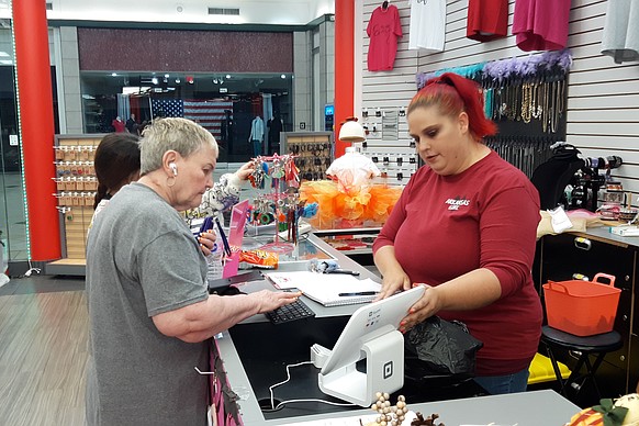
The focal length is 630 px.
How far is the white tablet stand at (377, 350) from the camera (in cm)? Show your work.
Endpoints: (394, 294), (368, 407)
Actual size ≈ 29.5 cm
Size in the image = √((394 - 368)² + (407 - 294)²) = 116 px
Depth = focal length × actual size / size in the image = 630 × 29.5 / 116 = 160.2 cm
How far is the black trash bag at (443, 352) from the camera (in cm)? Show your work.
Endpoints: (404, 345), (482, 345)
Actual size ≈ 21.6 cm
Size in the image = 482 - 404 = 78 px
Depth = focal length × actual size / size in the image = 630 × 21.6 / 78 = 174.5 cm
